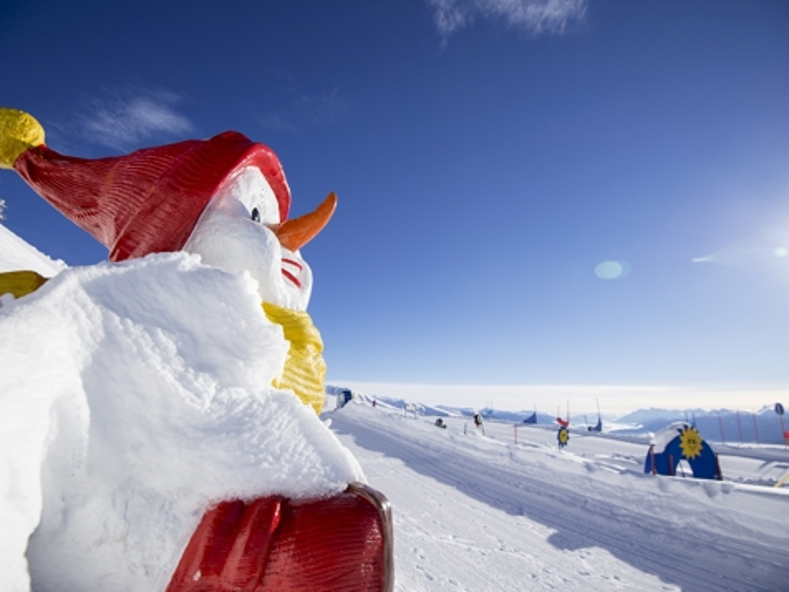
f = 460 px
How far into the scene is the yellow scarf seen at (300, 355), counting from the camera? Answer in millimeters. 1057 mm or so.
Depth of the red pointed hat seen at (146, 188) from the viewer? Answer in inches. 39.8 in, roughly.
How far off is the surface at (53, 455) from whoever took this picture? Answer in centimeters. Approximately 59.0 cm.
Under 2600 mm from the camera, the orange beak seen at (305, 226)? yes
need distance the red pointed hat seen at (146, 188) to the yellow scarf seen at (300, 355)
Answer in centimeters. Looks like 50.4 cm.
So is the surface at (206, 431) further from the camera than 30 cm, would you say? yes
